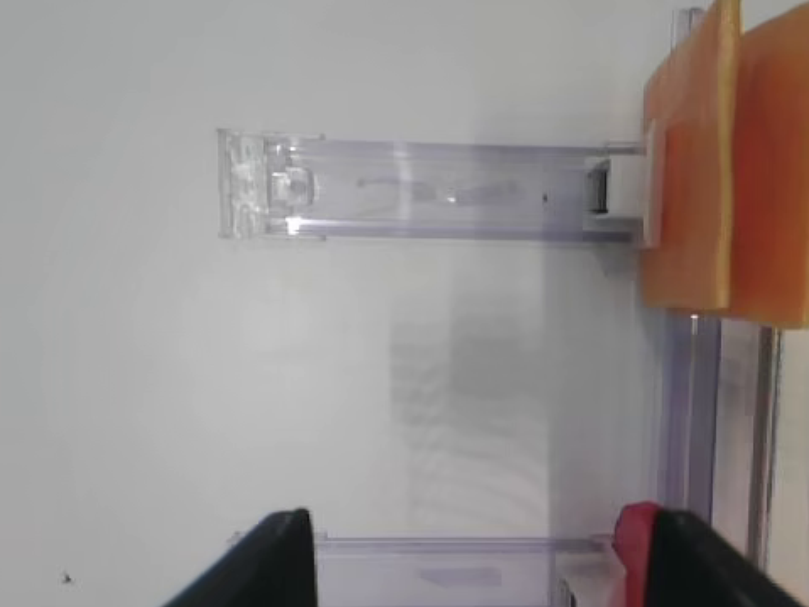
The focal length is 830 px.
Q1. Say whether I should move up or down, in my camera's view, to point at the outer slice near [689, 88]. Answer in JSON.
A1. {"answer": "up"}

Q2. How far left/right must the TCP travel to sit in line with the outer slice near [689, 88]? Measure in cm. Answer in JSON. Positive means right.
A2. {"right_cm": 6.3}

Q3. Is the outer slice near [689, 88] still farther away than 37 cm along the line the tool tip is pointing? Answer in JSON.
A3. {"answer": false}

